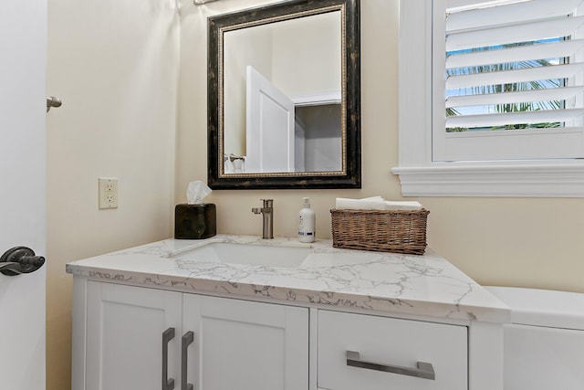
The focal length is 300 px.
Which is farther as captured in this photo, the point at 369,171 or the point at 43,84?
the point at 369,171

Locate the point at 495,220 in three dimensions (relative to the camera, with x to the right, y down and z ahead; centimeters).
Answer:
(73, 9, 108)

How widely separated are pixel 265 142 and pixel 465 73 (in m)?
0.82

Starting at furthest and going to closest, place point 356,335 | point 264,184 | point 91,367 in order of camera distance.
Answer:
point 264,184, point 91,367, point 356,335

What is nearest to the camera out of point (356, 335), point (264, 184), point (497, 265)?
point (356, 335)

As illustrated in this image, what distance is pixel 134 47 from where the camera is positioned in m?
1.20

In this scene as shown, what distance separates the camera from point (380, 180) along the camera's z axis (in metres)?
1.20

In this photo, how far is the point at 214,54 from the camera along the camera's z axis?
1.38 meters

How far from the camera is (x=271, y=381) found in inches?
26.3

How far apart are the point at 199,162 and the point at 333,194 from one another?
651 mm

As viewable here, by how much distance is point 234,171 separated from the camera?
1.37m

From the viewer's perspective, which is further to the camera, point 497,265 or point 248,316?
point 497,265

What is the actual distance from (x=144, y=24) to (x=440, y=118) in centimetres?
124

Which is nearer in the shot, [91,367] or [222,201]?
[91,367]

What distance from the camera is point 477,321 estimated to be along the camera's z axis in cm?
56

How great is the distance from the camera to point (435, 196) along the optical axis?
1140mm

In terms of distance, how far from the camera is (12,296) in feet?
2.11

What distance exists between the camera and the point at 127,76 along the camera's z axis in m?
1.17

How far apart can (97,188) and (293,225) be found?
0.74 metres

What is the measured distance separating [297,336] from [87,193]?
84 cm

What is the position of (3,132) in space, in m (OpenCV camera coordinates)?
(-0.59, -0.13, 0.62)

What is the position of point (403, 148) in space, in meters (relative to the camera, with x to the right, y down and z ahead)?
(0.43, -0.18, 1.16)

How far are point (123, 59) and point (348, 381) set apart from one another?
128 centimetres
